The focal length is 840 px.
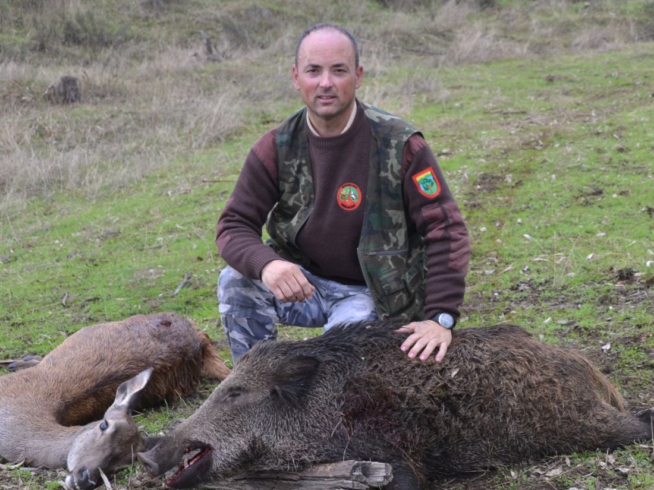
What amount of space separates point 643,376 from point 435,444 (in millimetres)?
1566

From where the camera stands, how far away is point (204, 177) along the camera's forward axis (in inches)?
418

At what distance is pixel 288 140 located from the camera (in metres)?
4.73

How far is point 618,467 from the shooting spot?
4.09m

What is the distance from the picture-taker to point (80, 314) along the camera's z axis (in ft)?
23.1

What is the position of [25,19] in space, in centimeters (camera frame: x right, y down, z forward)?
(-634, -475, 1753)

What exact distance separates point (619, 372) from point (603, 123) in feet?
23.6

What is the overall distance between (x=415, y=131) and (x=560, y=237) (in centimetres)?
348

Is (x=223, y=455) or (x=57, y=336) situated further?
(x=57, y=336)

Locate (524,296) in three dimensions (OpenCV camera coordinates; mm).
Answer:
(1522, 390, 6500)

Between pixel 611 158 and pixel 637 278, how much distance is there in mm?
3782

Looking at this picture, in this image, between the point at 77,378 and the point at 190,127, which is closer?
the point at 77,378

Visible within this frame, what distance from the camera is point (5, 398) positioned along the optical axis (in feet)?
16.9

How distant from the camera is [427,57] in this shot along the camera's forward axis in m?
17.7

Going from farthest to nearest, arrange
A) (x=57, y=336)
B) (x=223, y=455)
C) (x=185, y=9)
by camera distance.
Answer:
(x=185, y=9) > (x=57, y=336) > (x=223, y=455)

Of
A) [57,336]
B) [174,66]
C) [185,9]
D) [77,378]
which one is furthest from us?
[185,9]

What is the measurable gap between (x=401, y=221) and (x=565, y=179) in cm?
512

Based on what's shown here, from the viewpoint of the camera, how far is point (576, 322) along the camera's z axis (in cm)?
582

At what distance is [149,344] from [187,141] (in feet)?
23.5

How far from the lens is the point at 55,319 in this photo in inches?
274

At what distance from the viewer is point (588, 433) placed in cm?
427

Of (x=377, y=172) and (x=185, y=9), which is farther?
(x=185, y=9)

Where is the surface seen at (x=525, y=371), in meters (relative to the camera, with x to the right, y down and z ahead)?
(1.00, 0.64, 4.30)
